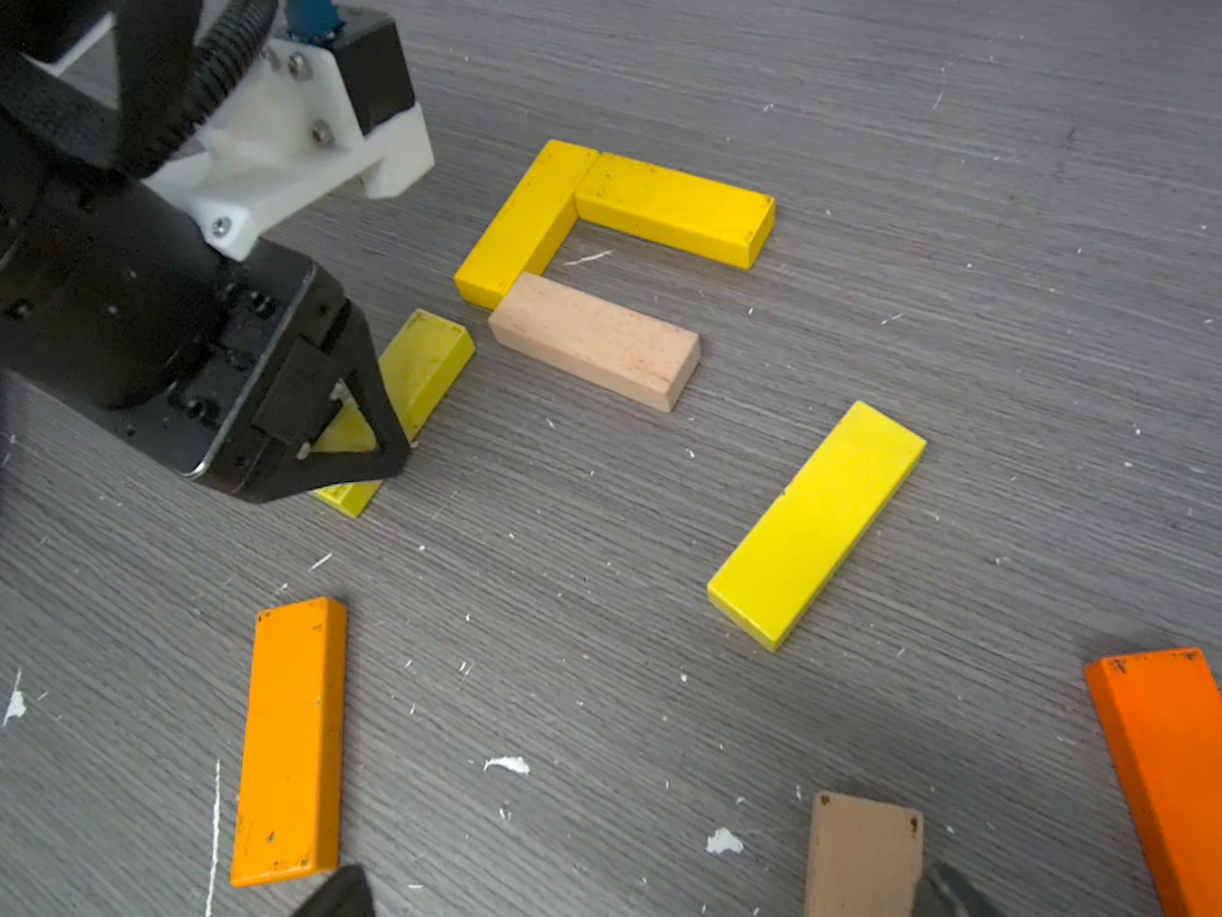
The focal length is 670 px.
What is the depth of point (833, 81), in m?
0.35
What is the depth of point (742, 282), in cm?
30.1
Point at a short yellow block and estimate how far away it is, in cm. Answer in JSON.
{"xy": [713, 219], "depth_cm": 29.9}
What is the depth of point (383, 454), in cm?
25.4
